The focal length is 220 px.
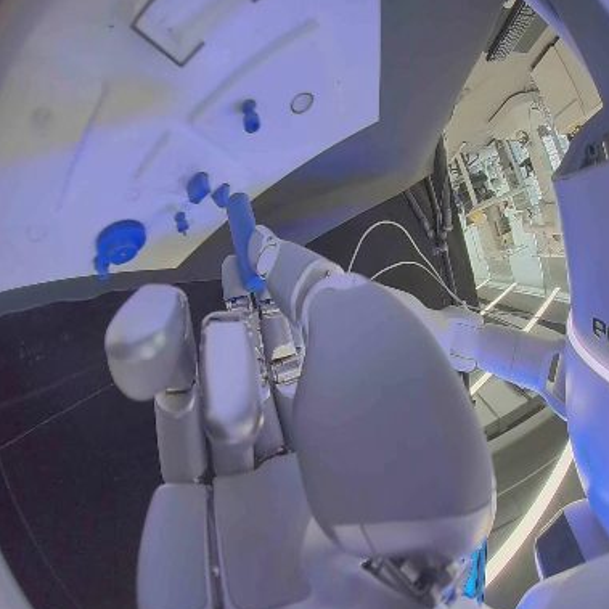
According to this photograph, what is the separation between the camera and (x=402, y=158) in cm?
38.3

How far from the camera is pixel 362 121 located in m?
0.234

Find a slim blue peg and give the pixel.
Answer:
[243, 240]

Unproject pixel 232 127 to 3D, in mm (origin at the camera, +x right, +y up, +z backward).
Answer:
(-66, 125, -164)

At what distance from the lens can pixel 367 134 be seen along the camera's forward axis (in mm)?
266

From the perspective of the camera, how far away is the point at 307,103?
0.573ft

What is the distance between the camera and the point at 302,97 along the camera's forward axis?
0.165m

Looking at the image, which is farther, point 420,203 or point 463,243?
point 463,243

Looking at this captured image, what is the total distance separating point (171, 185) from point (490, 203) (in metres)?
3.678

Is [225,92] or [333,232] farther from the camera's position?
[333,232]

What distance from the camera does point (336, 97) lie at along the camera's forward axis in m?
0.181

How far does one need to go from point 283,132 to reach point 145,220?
0.575 feet

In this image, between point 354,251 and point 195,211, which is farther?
point 354,251

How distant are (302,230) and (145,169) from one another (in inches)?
17.82

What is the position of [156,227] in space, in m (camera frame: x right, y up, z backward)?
(-0.188, 0.080, -0.236)

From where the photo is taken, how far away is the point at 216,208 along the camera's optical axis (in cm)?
27.8

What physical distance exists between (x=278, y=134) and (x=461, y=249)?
4.649ft

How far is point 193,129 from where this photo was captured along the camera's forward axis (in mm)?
146
